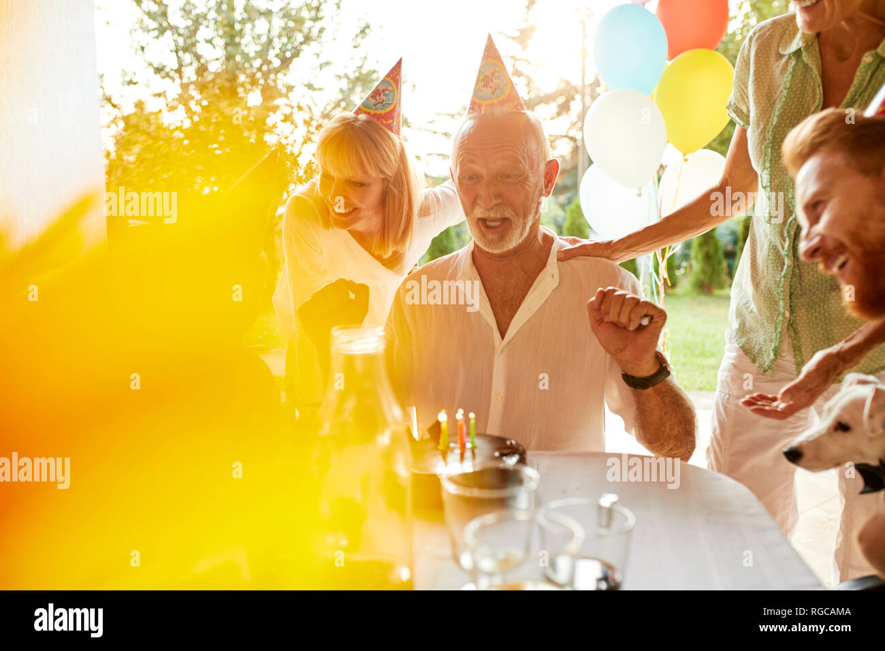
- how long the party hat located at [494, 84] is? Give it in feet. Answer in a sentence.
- At its longest, the party hat located at [494, 84] measures roughly 0.5 ft.
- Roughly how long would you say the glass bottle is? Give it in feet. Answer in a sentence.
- The physical length of the glass bottle comes to roughly 1.0 ft.
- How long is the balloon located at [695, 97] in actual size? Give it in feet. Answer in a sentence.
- The estimated length of the balloon located at [695, 97] is 1.0 ft.
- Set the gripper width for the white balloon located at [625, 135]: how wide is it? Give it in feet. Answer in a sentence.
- From the image, the width of the white balloon located at [625, 135] is estimated at 0.8 ft.
